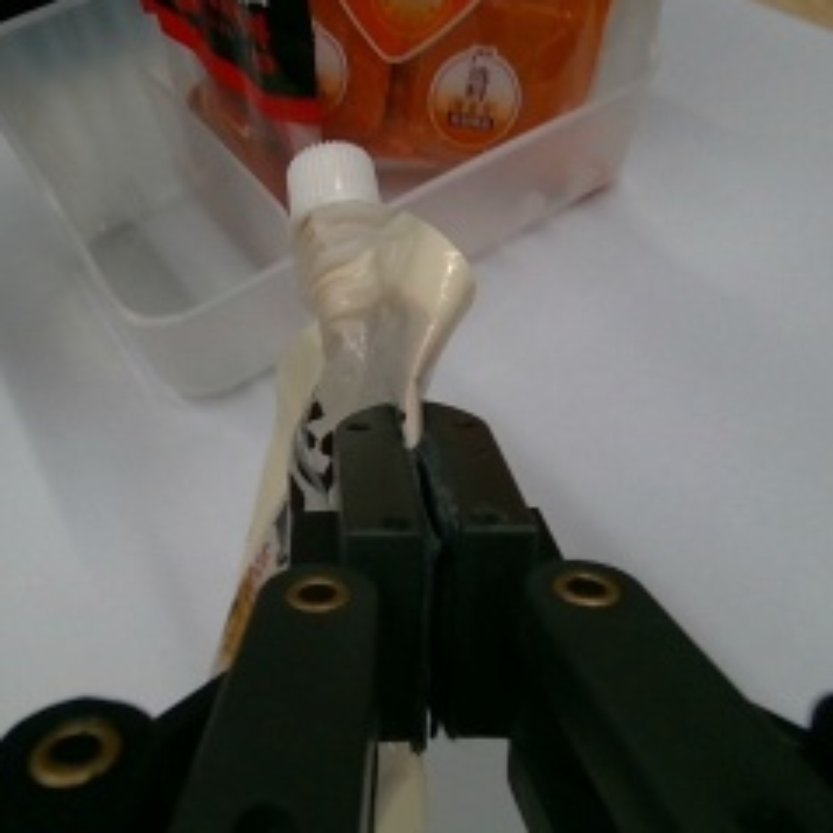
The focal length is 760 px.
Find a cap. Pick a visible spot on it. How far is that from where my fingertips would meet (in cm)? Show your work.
Where the fingertips would meet: at (401, 458), depth ≈ 11.2 cm
Cap: at (330, 173), depth ≈ 12.3 cm
Ahead = object depth − fingertip depth = 12.3 − 11.2 = 1.1 cm
Right of the fingertips ≈ -1.1 cm
Down from the fingertips ≈ -4.5 cm
Distance = √(ahead² + right² + down²) = √(1.1² + (-1.1)² + (-4.5)²) = 4.8 cm
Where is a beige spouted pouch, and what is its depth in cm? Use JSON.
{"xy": [386, 281], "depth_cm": 10.8}
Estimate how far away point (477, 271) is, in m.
0.301
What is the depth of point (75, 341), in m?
0.308
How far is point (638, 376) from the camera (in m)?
0.261
